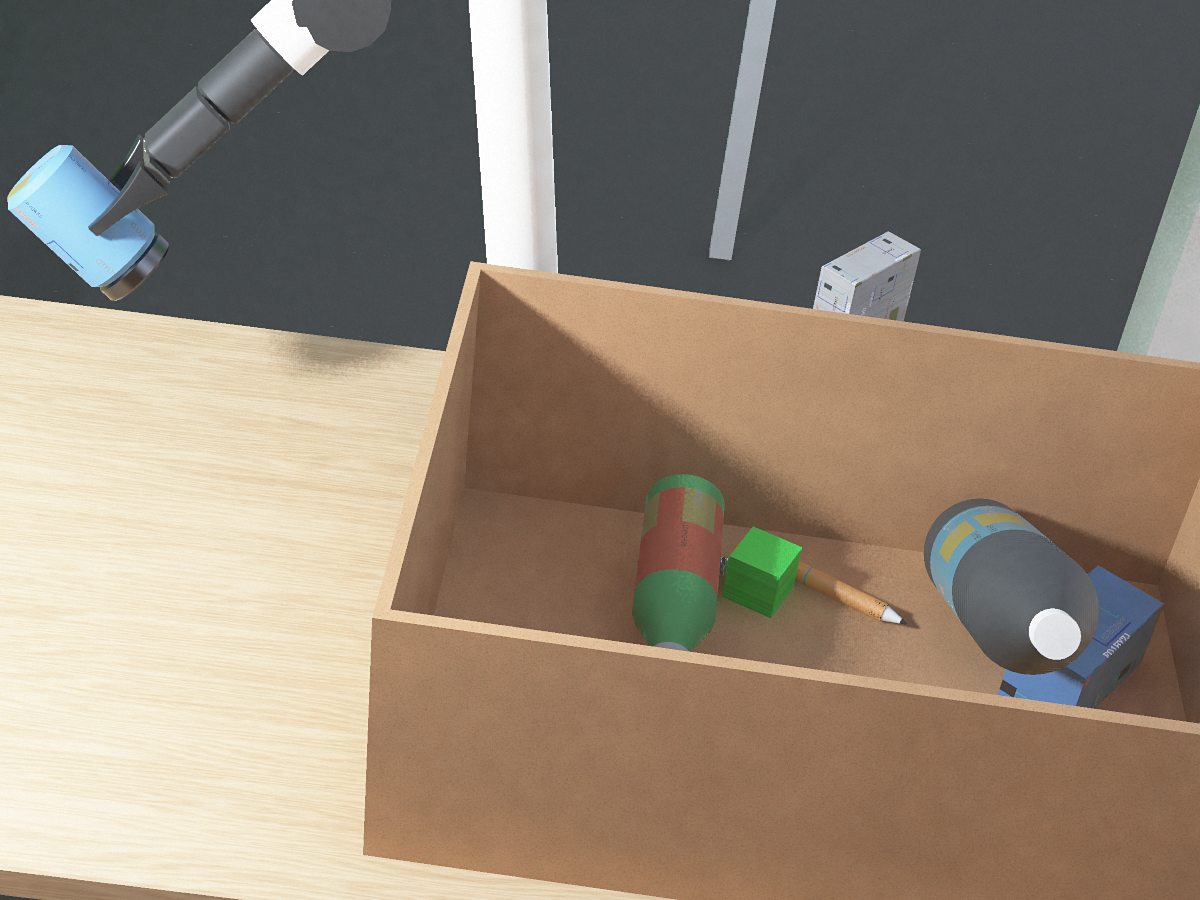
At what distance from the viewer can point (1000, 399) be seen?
1.465 m

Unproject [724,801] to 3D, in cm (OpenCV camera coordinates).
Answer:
(7.9, 22.4, 120.0)

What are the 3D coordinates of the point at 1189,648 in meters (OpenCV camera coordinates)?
(0.456, 0.154, 1.460)

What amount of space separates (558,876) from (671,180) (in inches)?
103.45

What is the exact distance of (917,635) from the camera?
58.55 inches

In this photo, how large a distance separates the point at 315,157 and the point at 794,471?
2341 mm

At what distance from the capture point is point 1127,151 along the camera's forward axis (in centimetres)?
404.6

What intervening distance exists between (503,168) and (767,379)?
0.861ft

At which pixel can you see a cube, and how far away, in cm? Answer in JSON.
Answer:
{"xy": [761, 572], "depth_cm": 146.5}

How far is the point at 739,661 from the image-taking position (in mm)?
1133

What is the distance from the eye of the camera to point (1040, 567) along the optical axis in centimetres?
126.1

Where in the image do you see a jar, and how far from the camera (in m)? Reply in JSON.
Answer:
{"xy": [68, 215], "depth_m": 1.420}

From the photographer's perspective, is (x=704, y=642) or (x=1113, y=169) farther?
(x=1113, y=169)

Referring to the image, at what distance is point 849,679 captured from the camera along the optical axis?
113.1cm

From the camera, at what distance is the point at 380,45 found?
4.073 meters

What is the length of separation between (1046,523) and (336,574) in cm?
57.4

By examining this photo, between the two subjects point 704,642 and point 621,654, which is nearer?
point 621,654

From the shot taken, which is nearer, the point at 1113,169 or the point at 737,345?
the point at 737,345

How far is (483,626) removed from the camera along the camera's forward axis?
113.4 centimetres
